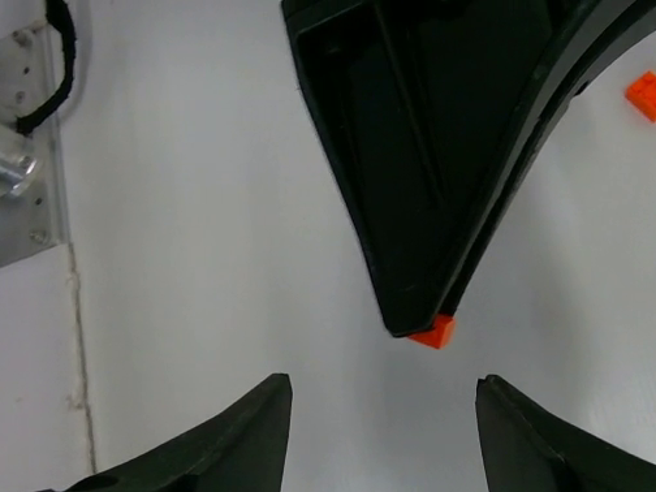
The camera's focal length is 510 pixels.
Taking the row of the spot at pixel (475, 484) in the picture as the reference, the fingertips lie above it.
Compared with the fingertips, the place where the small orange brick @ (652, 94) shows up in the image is higher.
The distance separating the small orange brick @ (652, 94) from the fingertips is 246 millimeters.
